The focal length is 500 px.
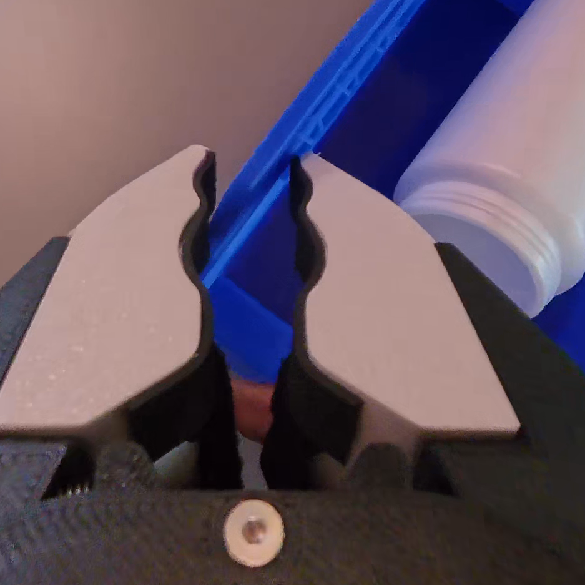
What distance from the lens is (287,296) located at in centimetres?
21.0

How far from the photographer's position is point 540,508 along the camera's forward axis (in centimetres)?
6.5

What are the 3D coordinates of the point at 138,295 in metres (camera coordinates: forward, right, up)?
(0.082, -0.026, 0.001)

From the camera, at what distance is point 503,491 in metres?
0.07

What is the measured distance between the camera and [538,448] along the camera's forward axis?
0.07 m

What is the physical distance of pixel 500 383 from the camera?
3.00 inches

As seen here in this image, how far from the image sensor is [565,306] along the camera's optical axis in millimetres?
262

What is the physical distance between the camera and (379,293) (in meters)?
0.09

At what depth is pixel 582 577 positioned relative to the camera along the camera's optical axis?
0.06 metres

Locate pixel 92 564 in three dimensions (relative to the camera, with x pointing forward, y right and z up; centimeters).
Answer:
(5.3, -2.0, -2.4)

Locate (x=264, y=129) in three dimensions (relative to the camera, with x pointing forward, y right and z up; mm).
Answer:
(221, -14, 78)

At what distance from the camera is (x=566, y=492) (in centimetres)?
6.7
